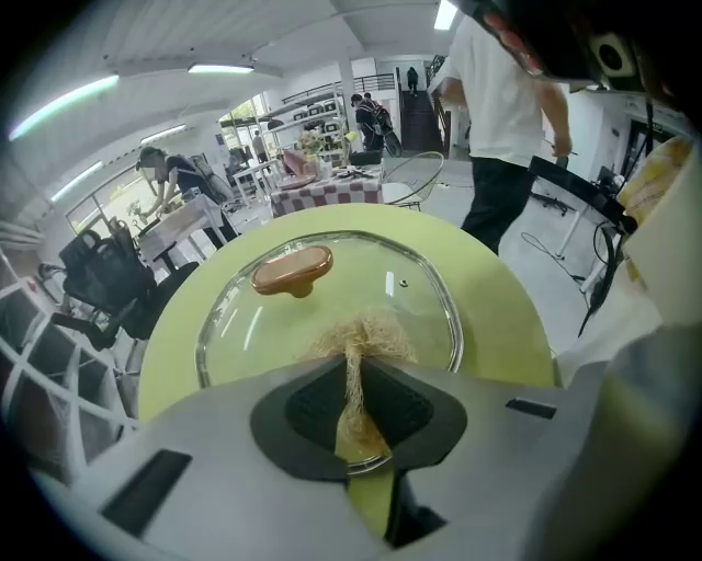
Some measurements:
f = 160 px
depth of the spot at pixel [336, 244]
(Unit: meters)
It's roughly 0.274 m from the lens.
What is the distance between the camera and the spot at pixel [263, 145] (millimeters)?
Roughly 3395 mm.
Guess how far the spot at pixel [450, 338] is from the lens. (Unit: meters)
It's roughly 0.146 m from the lens.
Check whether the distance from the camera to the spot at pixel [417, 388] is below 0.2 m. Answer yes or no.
Yes.
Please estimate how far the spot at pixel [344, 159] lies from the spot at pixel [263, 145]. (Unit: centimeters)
Roughly 415.6 cm in a straight line.
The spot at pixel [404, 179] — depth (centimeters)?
Its depth is about 292.9 cm.
